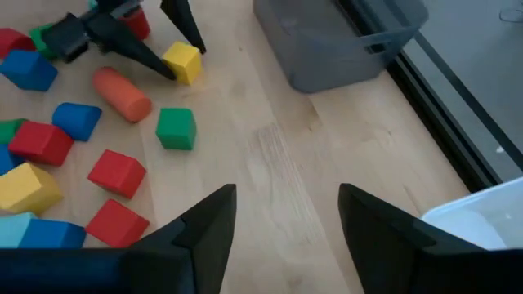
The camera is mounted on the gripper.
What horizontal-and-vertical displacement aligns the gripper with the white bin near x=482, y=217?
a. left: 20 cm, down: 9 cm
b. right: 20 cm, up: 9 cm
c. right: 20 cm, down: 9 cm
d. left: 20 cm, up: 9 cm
c
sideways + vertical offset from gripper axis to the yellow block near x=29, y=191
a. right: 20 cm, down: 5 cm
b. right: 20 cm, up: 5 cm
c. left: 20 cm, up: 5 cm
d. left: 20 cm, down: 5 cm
d
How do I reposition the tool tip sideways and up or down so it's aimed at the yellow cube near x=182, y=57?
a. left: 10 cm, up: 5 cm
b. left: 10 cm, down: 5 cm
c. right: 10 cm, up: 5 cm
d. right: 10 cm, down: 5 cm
a
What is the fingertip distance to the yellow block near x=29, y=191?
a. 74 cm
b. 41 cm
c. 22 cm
c
